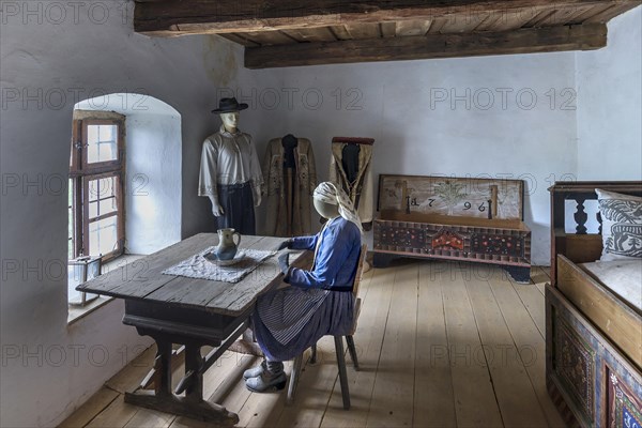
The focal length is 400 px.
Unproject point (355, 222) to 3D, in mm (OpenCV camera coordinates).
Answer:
(186, 43, 2160)

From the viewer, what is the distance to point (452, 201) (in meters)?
4.73

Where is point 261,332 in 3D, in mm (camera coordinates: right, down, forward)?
(-303, 604, 2068)

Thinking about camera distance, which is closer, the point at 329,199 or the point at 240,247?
the point at 329,199

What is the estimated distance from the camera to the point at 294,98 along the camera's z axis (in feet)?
16.5

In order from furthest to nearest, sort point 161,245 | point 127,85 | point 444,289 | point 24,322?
1. point 444,289
2. point 161,245
3. point 127,85
4. point 24,322

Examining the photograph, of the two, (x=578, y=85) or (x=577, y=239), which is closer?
(x=577, y=239)

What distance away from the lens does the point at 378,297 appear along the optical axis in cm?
380

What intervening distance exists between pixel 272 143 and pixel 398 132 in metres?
1.53

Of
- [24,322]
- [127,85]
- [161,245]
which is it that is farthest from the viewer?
[161,245]

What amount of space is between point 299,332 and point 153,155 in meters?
1.98

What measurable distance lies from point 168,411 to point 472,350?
1985 mm

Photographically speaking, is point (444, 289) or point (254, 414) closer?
point (254, 414)

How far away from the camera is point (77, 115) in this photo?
267 centimetres

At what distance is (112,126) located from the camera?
3.07 m

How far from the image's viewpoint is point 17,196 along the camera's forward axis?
6.13ft

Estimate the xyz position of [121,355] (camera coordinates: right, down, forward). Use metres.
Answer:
(-1.29, 0.92, 2.62)

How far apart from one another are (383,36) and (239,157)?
2.12 m

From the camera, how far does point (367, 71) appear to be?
482cm

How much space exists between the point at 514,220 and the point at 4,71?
4539 millimetres

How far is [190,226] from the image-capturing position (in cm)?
336

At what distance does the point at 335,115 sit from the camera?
196 inches

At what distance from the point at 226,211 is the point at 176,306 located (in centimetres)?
169
